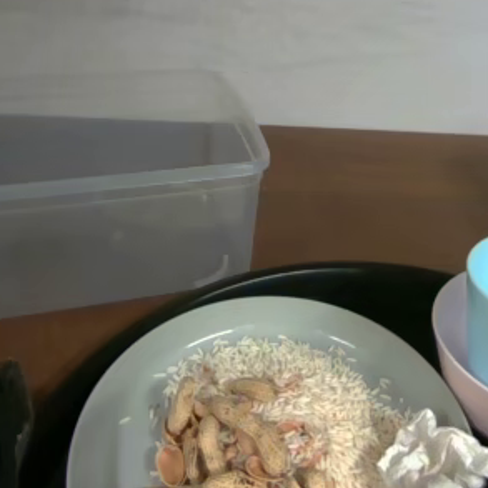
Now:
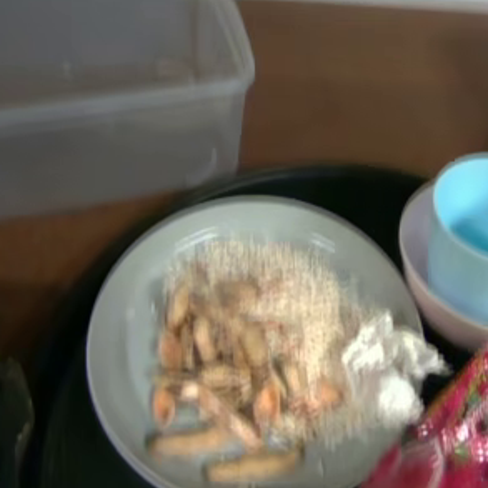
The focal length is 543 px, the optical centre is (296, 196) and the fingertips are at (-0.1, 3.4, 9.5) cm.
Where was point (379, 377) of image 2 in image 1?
[426, 485]
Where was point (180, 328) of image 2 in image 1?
[183, 433]
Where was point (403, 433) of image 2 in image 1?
out of view
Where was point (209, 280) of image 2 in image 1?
[217, 380]
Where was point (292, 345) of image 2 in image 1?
[316, 449]
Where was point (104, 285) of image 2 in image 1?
[97, 385]
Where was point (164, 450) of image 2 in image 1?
out of view
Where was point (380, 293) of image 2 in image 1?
[417, 396]
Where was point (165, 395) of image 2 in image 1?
out of view
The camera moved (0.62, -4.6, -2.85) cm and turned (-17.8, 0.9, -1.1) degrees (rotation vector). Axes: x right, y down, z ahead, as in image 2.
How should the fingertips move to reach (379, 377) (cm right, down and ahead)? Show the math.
Same point in image 1: (426, 485)
Lens distortion: small
Without the rotation = (426, 485) rotated by (17.8, -0.9, 1.1) degrees = (401, 295)
Disparity in y = 295 - 377 = -82 px
Pixels from centre = 295 - 196 = 99 px
Depth = (focal length · move down - pixels from centre · move ahead) / disparity = (543 · (-4.6) - 99 · (-2.85)) / (-82) = (-2497.8 - (-282.15)) / (-82) = -2215.65 / (-82) = 27.0 cm
Right of the camera = (x - centre x) · depth / focal length = (379 - 296) · 27.0 / 543 = 4.1 cm
Down from the camera = (y - centre y) · depth / focal length = (377 - 196) · 27.0 / 543 = 9.0 cm
From the fingertips = (right, down, depth) - fingertips = (4.1, 9.0, 27.0) - (-0.1, 3.4, 9.5) = (4.2, 5.6, 17.5) cm
Between the fingers? no
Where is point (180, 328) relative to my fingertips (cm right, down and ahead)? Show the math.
Same point in image 1: (183, 433)
Lens distortion: small
Without the rotation = (183, 433) rotated by (17.8, -0.9, 1.1) degrees = (181, 249)
Disparity in y = 249 - 328 = -79 px
Pixels from centre = 249 - 196 = 53 px
Depth = (focal length · move down - pixels from centre · move ahead) / disparity = (543 · (-4.6) - 53 · (-2.85)) / (-79) = (-2497.8 - (-151.05)) / (-79) = -2346.75 / (-79) = 29.7 cm
Right of the camera = (x - centre x) · depth / focal length = (180 - 296) · 29.7 / 543 = -6.3 cm
Down from the camera = (y - centre y) · depth / focal length = (328 - 196) · 29.7 / 543 = 7.2 cm
From the fingertips = (right, down, depth) - fingertips = (-6.3, 7.2, 29.7) - (-0.1, 3.4, 9.5) = (-6.2, 3.8, 20.2) cm
Between the fingers? no
